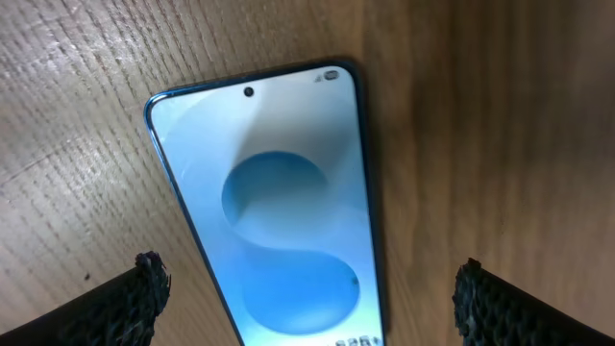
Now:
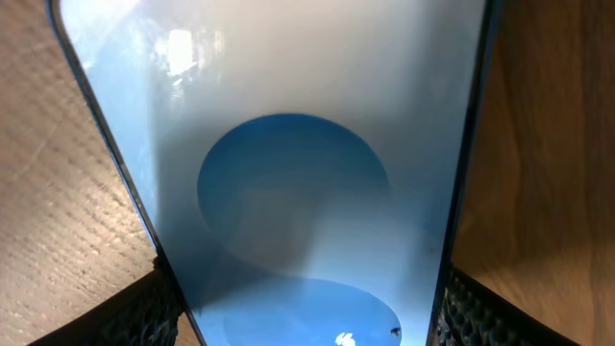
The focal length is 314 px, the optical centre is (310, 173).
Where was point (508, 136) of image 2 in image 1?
[411, 194]
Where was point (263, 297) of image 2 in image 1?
[254, 265]
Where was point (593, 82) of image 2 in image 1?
[452, 175]
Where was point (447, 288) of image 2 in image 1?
on the gripper
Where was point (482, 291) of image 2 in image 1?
on the gripper
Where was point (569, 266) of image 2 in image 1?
[435, 280]
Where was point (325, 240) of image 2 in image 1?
[304, 233]
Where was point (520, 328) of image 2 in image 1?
on the gripper
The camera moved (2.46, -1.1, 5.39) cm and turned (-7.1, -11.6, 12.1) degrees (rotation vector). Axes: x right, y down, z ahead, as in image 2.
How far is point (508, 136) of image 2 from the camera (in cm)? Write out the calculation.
In image 1: (411, 194)
Lens distortion: small
With the camera's turn undone = (411, 194) rotated by (7.1, 11.6, -12.1) degrees = (485, 124)
Parallax in x = 485 - 508 = -23 px
Pixels from centre = 485 - 310 = 175 px
Depth = (focal length * move right - pixels from centre * move ahead) / parallax = (314 * 2.46 - 175 * 5.39) / (-23) = (772.44 - 943.25) / (-23) = -170.81 / (-23) = 7.4 cm
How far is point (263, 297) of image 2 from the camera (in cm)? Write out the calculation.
In image 1: (254, 265)
Lens distortion: small
With the camera's turn undone = (254, 265) rotated by (7.1, 11.6, -12.1) degrees = (334, 226)
Parallax in x = 334 - 263 = 71 px
Pixels from centre = 334 - 310 = 24 px
Depth = (focal length * move right - pixels from centre * move ahead) / parallax = (314 * 2.46 - 24 * 5.39) / 71 = (772.44 - 129.36) / 71 = 643.08 / 71 = 9.1 cm
